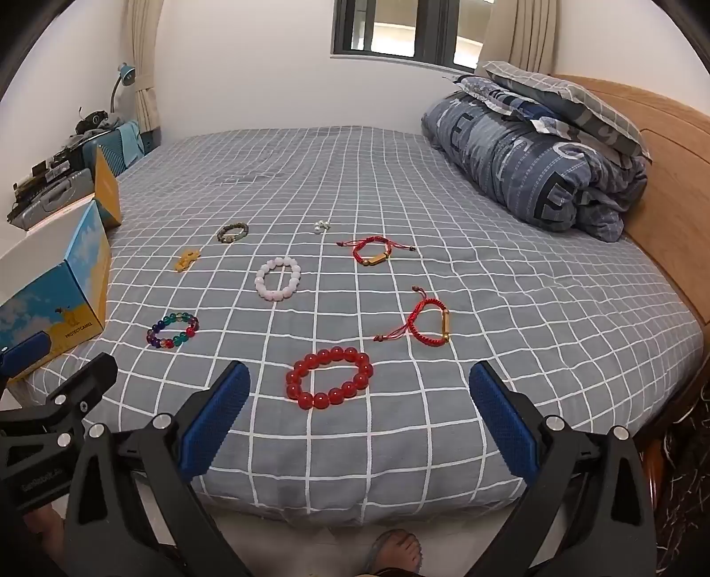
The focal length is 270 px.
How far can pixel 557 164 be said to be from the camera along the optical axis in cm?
44.0

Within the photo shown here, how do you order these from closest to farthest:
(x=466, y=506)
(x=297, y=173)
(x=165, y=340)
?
(x=466, y=506) → (x=165, y=340) → (x=297, y=173)

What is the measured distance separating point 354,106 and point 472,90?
1.858 ft

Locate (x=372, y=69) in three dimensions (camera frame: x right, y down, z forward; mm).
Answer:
(44, -1005, 955)

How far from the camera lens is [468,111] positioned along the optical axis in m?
0.767

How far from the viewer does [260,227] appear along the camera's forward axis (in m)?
0.451

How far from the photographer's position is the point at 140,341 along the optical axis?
23.4 cm

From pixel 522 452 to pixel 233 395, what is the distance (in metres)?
0.102

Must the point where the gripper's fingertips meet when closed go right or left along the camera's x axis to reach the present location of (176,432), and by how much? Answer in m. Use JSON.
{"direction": "left", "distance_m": 0.057}

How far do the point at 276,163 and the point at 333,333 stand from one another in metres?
0.764

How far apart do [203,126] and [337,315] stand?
4.589 feet

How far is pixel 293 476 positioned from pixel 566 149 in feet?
2.420

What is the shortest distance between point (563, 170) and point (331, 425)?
62.9 cm

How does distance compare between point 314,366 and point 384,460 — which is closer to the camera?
point 384,460

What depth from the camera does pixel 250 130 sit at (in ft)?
3.553

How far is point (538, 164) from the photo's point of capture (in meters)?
0.479

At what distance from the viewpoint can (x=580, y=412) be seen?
0.650 ft

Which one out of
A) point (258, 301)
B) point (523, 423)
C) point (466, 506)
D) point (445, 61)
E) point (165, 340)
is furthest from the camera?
point (445, 61)

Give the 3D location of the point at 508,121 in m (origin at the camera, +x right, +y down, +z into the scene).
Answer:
(0.428, -0.492, 0.607)

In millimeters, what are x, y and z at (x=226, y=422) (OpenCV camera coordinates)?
(-50, 49, 83)

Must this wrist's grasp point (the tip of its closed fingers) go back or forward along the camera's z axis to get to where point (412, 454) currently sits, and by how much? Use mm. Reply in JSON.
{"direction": "forward", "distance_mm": 57}

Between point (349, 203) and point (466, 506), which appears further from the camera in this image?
point (349, 203)

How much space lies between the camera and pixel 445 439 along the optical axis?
193 mm

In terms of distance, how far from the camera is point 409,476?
176 millimetres

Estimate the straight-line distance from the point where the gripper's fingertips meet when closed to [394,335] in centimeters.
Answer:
16.0

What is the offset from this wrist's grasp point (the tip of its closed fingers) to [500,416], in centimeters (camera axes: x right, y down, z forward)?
(4.7, 0.8, -4.9)

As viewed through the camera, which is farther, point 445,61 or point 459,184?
point 445,61
